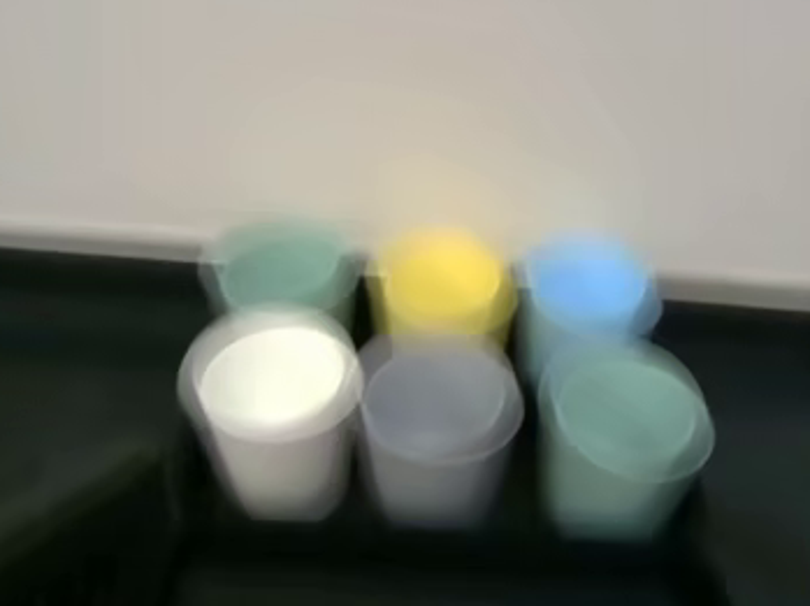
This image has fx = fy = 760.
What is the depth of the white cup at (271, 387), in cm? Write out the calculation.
True size ≈ 10.1 cm
Opposite edges: (271, 309), (271, 516)
Size in pixels = 516 - 309 = 207 px
Distance = focal length × true size / size in pixels = 760 × 10.1 / 207 = 37.1 cm
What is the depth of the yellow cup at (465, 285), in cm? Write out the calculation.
True size ≈ 8.0 cm
Opposite edges: (378, 278), (514, 289)
Size in pixels = √((514 - 378)² + (289 - 278)²) = 136 px
Distance = focal length × true size / size in pixels = 760 × 8.0 / 136 = 44.7 cm
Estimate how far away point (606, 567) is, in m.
0.370
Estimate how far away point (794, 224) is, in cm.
45.7
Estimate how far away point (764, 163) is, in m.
0.430
